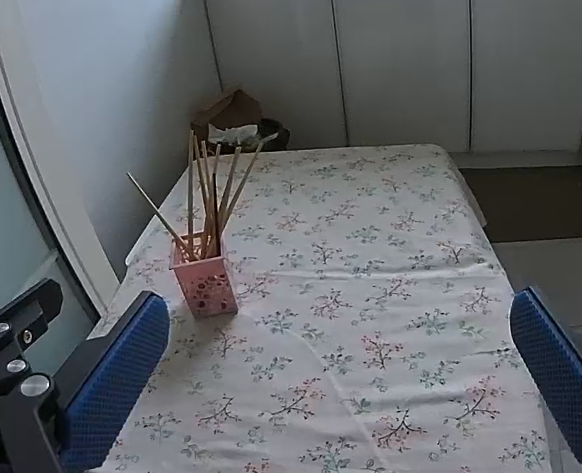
How far is the chopsticks at (210,197) from me, looking through this camera?
(a) 115.0 cm
(b) 15.4 cm
(c) 58.8 cm
(d) 30.0 cm
c
Tell me the distance from the viewpoint to the point at (332,161).
(a) 52.9 cm
(b) 250.8 cm
(c) 88.9 cm
(d) 149.4 cm
c
Do you think the point at (388,464) or the point at (357,247) is closer to the camera?
(a) the point at (388,464)
(b) the point at (357,247)
a
I want to know how far the point at (526,95) is from the camera.
(a) 362.3 cm
(b) 164.7 cm
(c) 111.1 cm
(d) 244.3 cm
c
Estimate how far from the lens the point at (175,38) is.
(a) 64.5 cm
(b) 103.7 cm
b
How far does the point at (424,119) lie from the point of view of this shot?
(a) 13.8 cm
(b) 124.5 cm
(c) 59.8 cm
(d) 28.8 cm
b
